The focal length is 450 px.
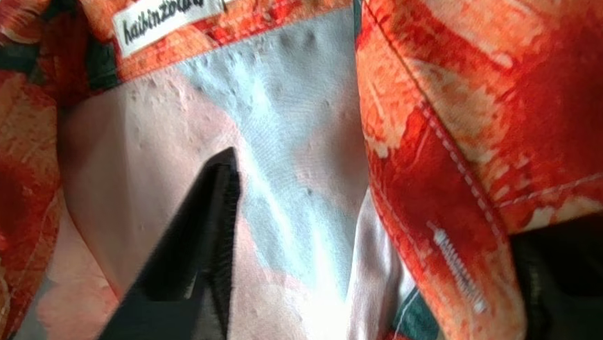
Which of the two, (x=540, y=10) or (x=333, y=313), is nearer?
(x=540, y=10)

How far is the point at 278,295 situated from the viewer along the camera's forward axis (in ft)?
0.497

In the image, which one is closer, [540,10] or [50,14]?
[540,10]

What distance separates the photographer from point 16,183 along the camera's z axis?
167 mm

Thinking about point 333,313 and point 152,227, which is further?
point 152,227

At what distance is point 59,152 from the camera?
0.197 m

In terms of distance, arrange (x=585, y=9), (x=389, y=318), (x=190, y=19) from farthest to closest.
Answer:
1. (x=190, y=19)
2. (x=389, y=318)
3. (x=585, y=9)

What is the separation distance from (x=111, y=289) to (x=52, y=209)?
3.9 centimetres

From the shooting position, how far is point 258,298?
6.10 inches

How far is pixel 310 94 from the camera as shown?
14.7 centimetres

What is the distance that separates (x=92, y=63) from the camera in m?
0.190

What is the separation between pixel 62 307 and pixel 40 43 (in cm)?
10.2

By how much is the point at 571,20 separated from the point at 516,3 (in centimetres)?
1.1

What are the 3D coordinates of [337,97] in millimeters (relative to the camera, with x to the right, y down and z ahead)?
(11, -23, 142)

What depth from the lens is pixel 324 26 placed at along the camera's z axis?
144 millimetres

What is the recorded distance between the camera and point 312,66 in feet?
0.480

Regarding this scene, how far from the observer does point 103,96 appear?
0.621ft

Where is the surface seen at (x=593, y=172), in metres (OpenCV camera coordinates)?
(0.053, 0.000, 0.079)

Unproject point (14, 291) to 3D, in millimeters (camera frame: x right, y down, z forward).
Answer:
(-103, 43, 159)

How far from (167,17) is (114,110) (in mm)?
49

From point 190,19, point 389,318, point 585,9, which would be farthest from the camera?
point 190,19

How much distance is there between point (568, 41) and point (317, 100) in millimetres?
77
